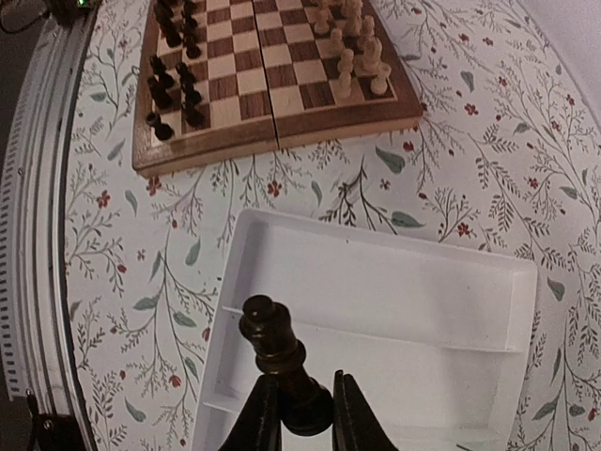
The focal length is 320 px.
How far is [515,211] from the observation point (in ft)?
0.916

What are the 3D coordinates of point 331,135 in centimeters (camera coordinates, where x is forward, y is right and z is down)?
(29.3, 2.8, -8.2)

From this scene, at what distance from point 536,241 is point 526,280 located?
0.062 m

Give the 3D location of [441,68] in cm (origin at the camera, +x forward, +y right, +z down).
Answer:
(32.5, 16.6, -18.4)

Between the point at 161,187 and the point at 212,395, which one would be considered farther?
the point at 161,187

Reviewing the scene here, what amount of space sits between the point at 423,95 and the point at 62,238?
1.398ft

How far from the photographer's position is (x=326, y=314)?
0.259m

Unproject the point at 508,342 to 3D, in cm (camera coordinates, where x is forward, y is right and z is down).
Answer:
(24.0, 19.1, 11.0)

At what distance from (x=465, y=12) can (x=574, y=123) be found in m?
0.220

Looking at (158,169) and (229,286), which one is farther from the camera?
(158,169)

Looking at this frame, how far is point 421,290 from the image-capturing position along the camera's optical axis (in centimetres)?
26.1

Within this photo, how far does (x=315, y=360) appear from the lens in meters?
0.249

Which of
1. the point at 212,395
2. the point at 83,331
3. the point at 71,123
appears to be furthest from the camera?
the point at 71,123

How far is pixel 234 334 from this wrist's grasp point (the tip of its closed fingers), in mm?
179

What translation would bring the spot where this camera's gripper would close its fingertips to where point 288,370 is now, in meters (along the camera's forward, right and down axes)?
(-0.014, -0.005, -0.013)

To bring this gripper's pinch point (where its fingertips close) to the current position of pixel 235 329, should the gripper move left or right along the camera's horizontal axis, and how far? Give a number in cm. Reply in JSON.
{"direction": "left", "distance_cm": 5.8}

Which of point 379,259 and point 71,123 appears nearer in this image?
point 379,259

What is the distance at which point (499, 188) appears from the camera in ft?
0.938

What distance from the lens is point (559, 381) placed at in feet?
0.760

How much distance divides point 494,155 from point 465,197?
0.068 m

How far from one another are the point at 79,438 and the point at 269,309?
340mm

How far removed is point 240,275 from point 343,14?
306 millimetres

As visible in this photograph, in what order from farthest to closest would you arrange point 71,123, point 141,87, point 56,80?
point 56,80
point 71,123
point 141,87

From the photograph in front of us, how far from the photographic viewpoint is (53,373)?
24.5cm

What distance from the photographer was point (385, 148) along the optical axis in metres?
0.298

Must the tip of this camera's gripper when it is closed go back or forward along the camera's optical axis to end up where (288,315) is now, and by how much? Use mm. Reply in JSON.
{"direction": "back", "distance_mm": 17}

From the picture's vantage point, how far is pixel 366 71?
29.4 cm
